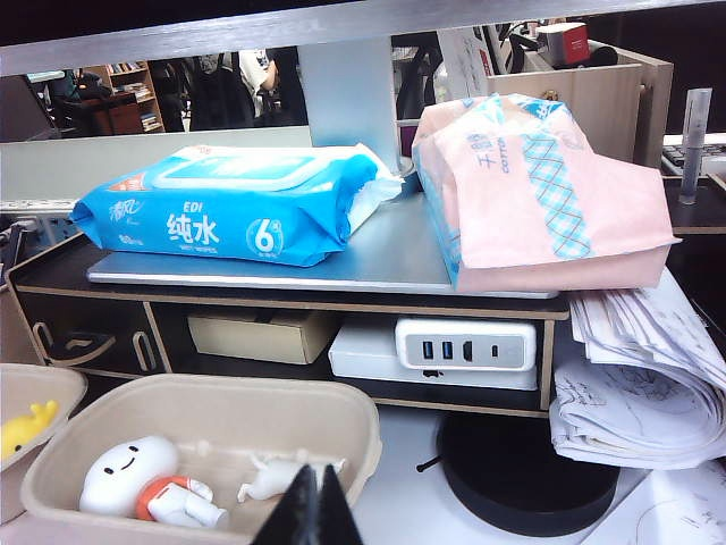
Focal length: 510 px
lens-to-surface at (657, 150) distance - 433 millimetres
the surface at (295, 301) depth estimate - 304 millimetres
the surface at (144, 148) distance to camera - 553 millimetres
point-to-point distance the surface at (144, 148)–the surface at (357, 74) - 285 millimetres
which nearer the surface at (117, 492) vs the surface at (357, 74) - the surface at (117, 492)
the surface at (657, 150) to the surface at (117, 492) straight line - 463 millimetres
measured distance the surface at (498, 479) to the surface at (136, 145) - 485 millimetres
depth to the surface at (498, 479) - 292 millimetres
